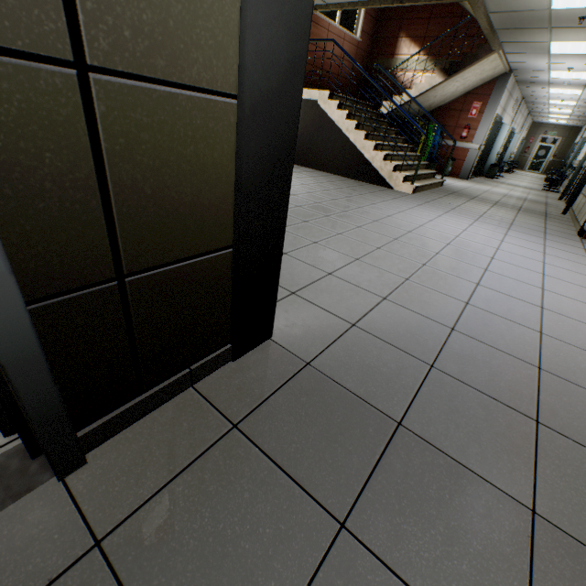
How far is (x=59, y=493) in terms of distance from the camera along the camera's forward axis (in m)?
0.90

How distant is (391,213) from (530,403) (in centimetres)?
367

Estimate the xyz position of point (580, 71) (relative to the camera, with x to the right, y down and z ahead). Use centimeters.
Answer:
(811, -623, 825)

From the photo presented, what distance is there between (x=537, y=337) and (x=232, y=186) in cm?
228

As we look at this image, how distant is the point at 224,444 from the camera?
1100 mm

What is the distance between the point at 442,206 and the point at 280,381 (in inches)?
226

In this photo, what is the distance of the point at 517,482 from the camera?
1127 millimetres

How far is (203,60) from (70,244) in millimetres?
600

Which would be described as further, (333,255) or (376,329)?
(333,255)

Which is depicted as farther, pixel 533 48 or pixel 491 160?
pixel 491 160

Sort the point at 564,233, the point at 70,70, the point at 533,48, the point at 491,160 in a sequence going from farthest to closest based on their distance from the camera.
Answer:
the point at 491,160 → the point at 533,48 → the point at 564,233 → the point at 70,70

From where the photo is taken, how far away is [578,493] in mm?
1121

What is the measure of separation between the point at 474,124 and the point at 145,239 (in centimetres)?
1277

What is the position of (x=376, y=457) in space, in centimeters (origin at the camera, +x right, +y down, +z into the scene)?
(32, 64, 114)

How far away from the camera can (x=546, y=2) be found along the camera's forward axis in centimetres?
487

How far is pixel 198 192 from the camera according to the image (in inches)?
37.4

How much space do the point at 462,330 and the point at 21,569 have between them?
2284 millimetres

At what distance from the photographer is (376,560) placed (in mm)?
862

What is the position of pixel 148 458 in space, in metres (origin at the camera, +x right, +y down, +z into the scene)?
(-0.50, 0.58, 1.02)

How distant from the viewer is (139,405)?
1.11 metres

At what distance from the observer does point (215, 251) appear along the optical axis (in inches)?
43.8

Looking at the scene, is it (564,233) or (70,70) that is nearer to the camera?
(70,70)

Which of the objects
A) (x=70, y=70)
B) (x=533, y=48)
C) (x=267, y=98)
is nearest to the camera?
(x=70, y=70)
